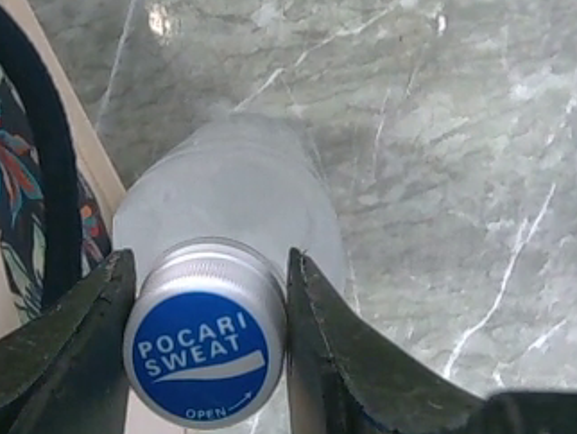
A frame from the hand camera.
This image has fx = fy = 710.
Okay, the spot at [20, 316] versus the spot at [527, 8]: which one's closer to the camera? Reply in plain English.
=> The spot at [20, 316] sits closer.
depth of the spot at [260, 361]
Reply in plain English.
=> 12.8 centimeters.
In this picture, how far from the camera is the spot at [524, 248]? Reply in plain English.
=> Approximately 37.5 centimeters.
